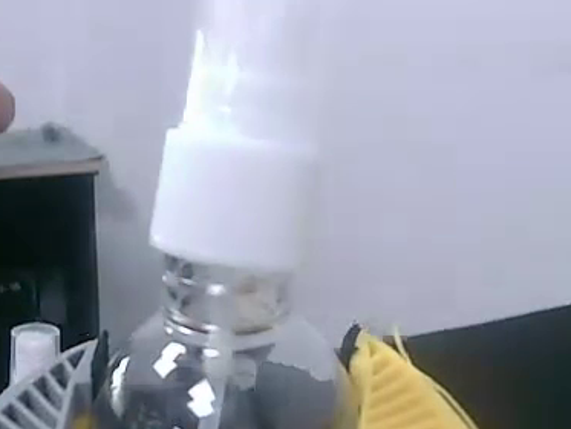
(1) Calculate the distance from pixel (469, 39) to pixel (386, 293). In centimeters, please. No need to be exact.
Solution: 41
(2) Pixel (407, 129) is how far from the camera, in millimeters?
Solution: 1038
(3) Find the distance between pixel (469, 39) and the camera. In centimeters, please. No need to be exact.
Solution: 92
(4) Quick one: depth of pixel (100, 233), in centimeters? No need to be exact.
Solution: 179
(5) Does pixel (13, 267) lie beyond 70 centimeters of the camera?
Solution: yes
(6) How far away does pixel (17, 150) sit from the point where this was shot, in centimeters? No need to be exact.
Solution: 171
